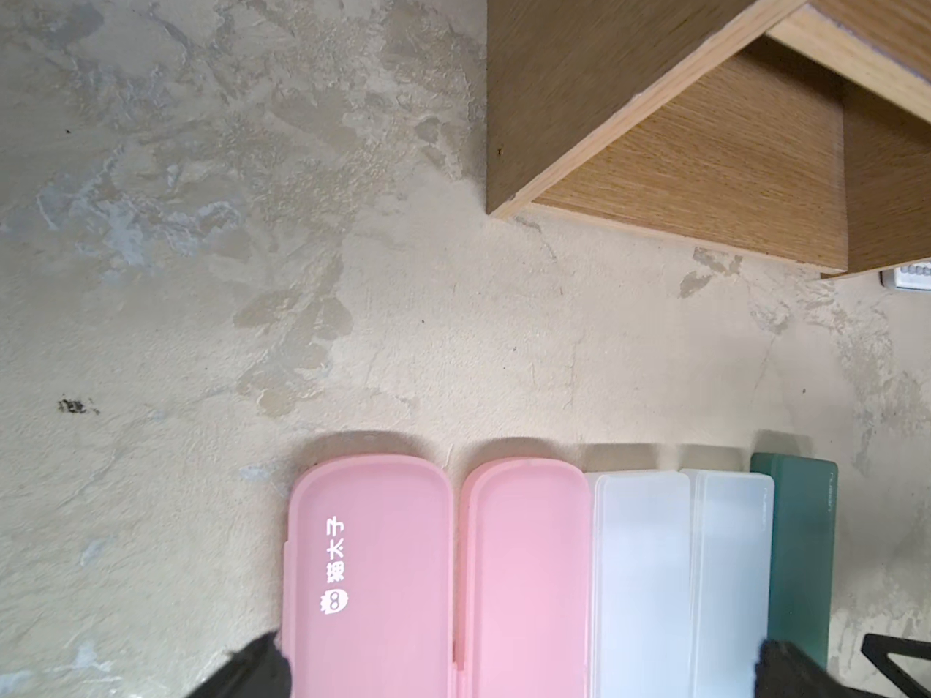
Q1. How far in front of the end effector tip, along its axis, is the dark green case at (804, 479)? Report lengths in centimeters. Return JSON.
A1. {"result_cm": 23.5}

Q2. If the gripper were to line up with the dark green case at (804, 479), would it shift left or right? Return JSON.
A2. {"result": "right"}

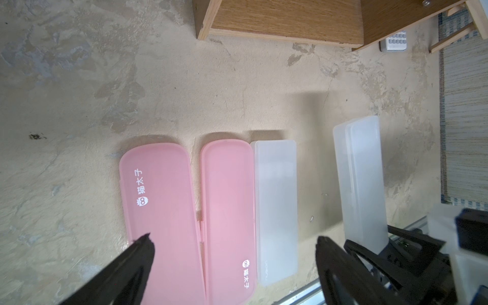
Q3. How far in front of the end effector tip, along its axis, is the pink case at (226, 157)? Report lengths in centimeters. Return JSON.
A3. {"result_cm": 13.5}

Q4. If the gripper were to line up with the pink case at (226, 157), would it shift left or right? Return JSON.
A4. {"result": "left"}

